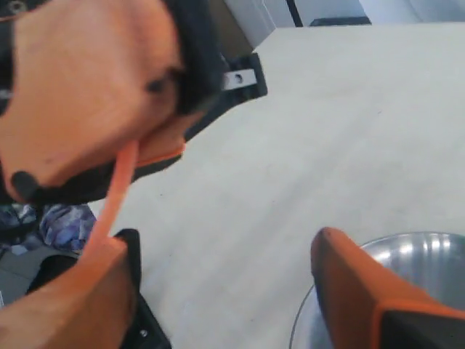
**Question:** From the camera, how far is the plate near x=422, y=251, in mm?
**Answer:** I'd say 396 millimeters.

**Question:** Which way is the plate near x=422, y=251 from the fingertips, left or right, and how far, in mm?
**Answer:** My estimate is 212 millimeters right.

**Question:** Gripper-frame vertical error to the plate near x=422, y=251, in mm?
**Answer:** Go 161 millimeters down.

